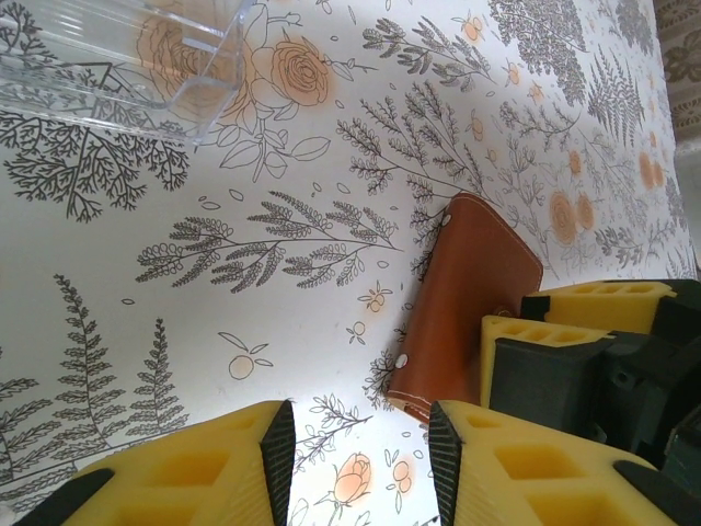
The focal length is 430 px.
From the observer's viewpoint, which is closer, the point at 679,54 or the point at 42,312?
the point at 42,312

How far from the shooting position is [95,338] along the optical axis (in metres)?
0.115

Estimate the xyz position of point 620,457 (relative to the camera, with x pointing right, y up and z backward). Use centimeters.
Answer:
(4.1, -3.0, -6.4)

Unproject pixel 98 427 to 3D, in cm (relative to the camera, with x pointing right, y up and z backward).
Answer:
(-6.9, -4.4, -11.4)

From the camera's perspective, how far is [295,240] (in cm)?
16.0

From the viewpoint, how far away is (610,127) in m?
0.389

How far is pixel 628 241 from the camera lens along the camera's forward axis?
15.13 inches

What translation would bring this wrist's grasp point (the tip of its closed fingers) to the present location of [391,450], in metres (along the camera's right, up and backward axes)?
(0.014, -0.044, -0.084)

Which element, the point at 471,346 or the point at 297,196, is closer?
the point at 297,196

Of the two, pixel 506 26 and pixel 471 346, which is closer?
pixel 471 346

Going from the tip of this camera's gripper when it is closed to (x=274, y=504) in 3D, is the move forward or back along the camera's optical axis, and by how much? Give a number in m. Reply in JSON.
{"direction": "back", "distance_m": 0.017}

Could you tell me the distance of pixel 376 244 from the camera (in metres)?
0.186

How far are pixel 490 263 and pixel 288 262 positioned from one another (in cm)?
10.5

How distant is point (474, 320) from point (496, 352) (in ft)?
0.124

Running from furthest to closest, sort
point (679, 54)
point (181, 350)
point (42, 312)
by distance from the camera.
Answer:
point (679, 54) > point (181, 350) > point (42, 312)

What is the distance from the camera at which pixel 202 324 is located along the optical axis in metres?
0.134

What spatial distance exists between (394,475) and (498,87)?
9.13 inches

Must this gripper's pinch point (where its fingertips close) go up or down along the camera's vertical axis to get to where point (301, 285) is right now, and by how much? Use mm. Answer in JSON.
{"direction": "up", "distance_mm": 26}

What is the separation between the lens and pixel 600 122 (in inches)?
14.74

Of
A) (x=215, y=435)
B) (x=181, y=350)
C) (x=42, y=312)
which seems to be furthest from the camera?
(x=181, y=350)

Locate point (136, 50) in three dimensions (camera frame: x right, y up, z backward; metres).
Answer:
(-0.067, 0.066, -0.131)

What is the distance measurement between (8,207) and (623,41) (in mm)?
550

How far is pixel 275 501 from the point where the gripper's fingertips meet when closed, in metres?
0.025

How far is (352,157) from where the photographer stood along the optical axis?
0.599 feet

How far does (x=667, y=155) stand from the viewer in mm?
503

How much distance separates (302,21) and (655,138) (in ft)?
1.558

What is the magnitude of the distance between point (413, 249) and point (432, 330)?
0.041 meters
